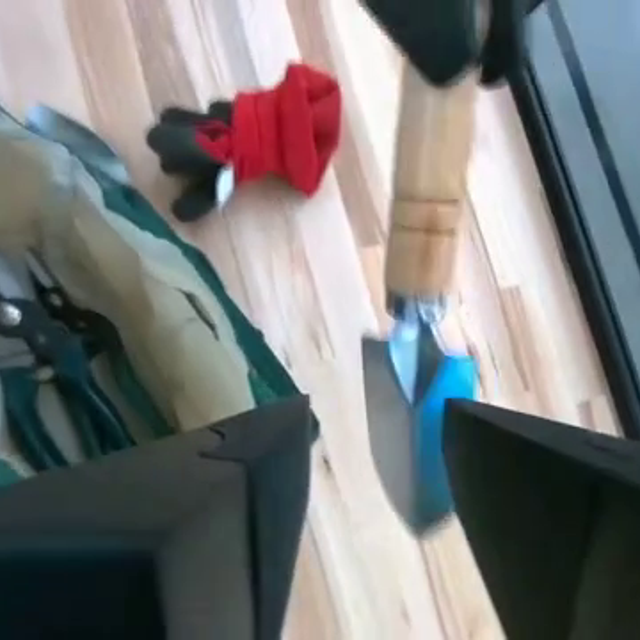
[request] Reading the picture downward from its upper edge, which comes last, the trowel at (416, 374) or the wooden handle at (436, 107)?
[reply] the trowel
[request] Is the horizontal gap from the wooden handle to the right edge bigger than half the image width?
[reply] no
